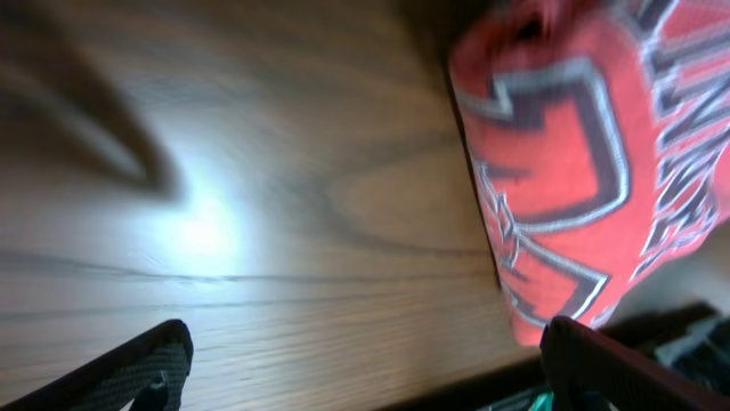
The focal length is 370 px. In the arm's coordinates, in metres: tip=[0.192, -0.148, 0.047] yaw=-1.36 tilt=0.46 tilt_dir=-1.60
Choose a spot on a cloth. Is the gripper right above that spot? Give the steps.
Cloth: at (591, 79)
Spot straight below the gripper: (297, 219)
Error right in the image ≈ 0.074 m
Error up in the image ≈ 0.056 m
Image right, in the arm's axes = (cos(yaw), sin(yaw)) = (cos(-1.36), sin(-1.36)) = (0.209, -0.978)
Image up, in the arm's axes = (-sin(yaw), cos(yaw)) = (0.978, 0.209)
Move = error right * image right + error up * image up = 0.074 * (0.209, -0.978) + 0.056 * (0.978, 0.209) = (0.070, -0.061) m
Goal = tip + move = (0.192, -0.148) + (0.070, -0.061) = (0.262, -0.209) m
Distance to move = sqrt(0.070^2 + (-0.061)^2) = 0.093 m
Lined up (within 0.02 m)? 0.093 >= 0.02, so no
